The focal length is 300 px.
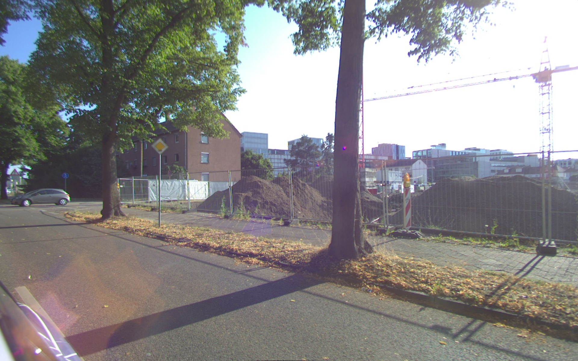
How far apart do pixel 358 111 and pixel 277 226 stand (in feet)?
19.2

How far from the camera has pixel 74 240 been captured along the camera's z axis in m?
8.29

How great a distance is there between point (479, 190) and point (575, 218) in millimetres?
3530

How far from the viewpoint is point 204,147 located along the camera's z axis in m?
42.3

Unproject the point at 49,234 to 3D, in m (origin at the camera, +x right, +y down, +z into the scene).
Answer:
(-7.43, 1.70, 9.47)

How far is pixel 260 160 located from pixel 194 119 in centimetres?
5849

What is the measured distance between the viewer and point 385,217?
20.9 m

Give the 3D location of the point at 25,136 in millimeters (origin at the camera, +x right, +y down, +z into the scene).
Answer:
(-31378, -5089, 36358)

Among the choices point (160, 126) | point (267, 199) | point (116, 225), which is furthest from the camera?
point (267, 199)

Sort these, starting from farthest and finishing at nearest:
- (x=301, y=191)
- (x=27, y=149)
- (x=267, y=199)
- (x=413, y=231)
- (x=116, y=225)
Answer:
(x=27, y=149)
(x=301, y=191)
(x=267, y=199)
(x=116, y=225)
(x=413, y=231)

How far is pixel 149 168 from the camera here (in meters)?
47.5

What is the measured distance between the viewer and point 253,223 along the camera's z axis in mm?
11079

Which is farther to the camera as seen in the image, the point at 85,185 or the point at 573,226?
the point at 85,185

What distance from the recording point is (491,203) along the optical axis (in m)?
13.9

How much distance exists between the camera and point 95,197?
37520 millimetres

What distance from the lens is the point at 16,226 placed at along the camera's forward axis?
11.7m

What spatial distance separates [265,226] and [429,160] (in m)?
5.49

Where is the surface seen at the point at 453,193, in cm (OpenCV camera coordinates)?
(862, 69, 1531)

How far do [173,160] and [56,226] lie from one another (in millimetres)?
32025

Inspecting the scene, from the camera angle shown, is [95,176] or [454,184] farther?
[95,176]

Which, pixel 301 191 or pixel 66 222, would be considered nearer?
pixel 66 222

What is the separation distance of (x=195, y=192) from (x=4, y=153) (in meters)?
29.2

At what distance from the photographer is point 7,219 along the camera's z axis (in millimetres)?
14229
